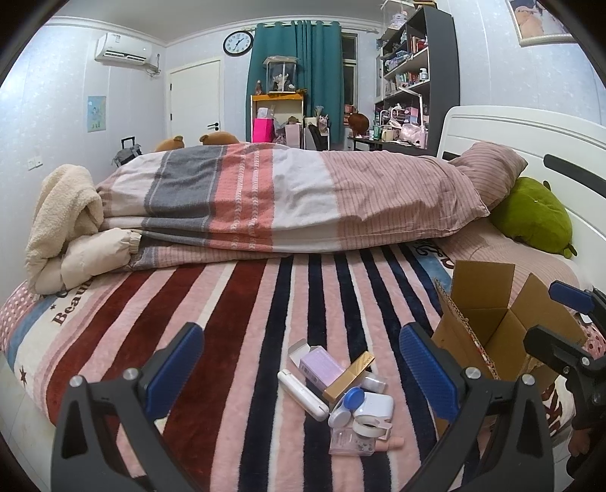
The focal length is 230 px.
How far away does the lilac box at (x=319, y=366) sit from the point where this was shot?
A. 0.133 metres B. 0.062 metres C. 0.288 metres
C.

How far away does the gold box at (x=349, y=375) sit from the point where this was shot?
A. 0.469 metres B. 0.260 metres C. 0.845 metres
B.

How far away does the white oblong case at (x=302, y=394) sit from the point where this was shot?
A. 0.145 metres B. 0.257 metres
B.

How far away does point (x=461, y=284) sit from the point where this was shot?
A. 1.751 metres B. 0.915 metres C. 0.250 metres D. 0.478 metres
C.

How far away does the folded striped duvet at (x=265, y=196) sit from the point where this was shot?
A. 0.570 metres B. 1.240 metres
A.

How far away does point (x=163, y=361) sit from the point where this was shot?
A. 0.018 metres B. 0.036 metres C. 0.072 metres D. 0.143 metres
C.

